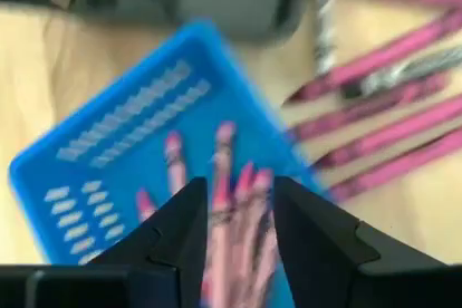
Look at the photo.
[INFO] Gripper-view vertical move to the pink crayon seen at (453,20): up
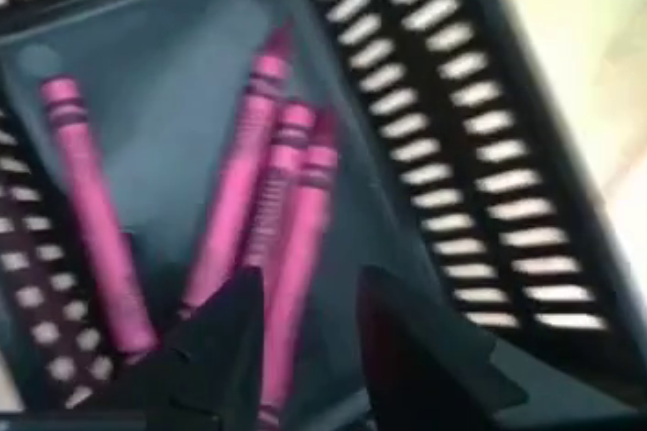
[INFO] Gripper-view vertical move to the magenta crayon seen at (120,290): down
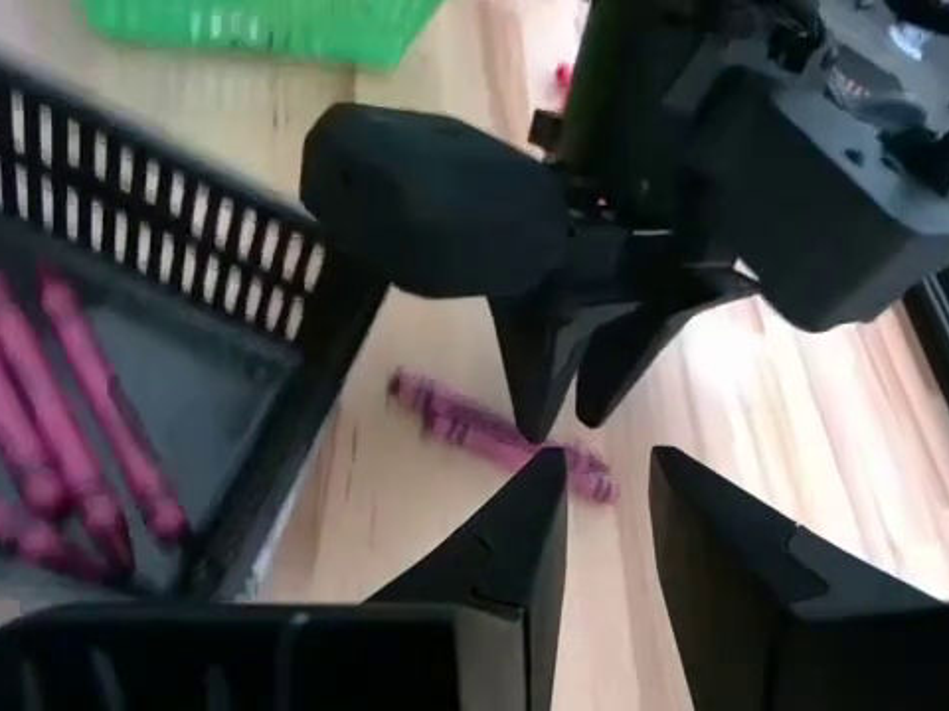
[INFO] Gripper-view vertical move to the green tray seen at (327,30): up
